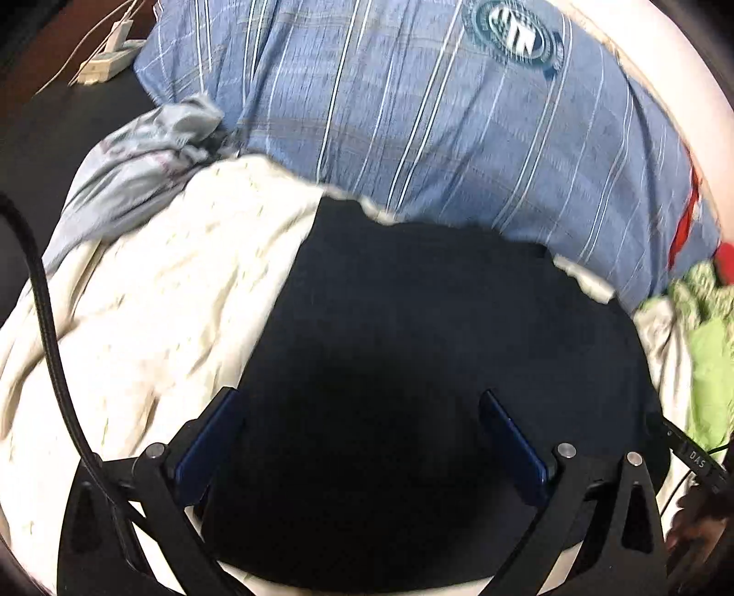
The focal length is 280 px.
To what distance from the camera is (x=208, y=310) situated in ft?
0.510

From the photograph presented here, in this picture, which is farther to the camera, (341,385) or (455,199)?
(455,199)

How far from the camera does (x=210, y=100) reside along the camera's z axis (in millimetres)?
238

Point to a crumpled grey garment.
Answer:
(137, 160)

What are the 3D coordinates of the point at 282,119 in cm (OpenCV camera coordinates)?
(-9.1, -21.8, 26.7)

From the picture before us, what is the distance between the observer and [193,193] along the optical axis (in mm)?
234

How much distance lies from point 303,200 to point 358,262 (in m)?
0.126

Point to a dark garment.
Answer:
[413, 344]

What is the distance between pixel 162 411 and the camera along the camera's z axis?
0.112 m

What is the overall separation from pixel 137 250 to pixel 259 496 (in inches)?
7.36

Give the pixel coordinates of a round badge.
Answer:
[518, 32]

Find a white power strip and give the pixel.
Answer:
[109, 60]

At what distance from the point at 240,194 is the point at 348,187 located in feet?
0.431

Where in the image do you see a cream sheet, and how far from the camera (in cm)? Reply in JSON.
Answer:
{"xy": [160, 298], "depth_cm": 14.8}

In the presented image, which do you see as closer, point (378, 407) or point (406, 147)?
point (378, 407)

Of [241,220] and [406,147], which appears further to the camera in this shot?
[406,147]

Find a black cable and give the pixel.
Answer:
(46,312)

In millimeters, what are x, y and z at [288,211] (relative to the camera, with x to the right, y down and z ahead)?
(-68, -90, 249)

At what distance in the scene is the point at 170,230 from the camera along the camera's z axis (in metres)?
0.183

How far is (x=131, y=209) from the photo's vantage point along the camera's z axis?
0.565 ft

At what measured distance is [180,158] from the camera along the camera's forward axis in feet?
0.759

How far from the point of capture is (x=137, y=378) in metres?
0.115

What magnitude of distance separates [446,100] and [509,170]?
4.55 inches
